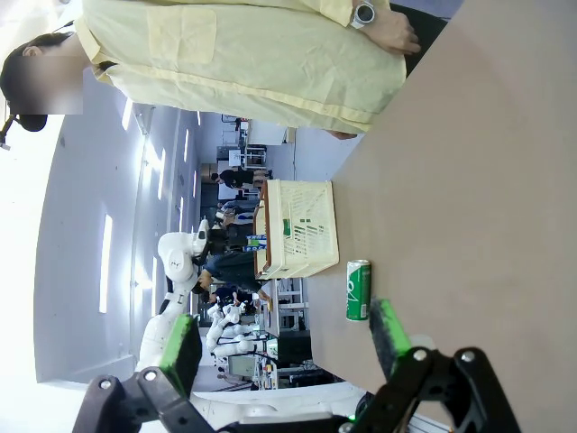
The physical length of the green can at pixel (357, 268) comes to roughly 12.5 cm.
The estimated width of the green can at pixel (357, 268) is 4.7 cm.
Seen from the camera, the green can at pixel (357, 268) lies at a depth of 65.6 cm.
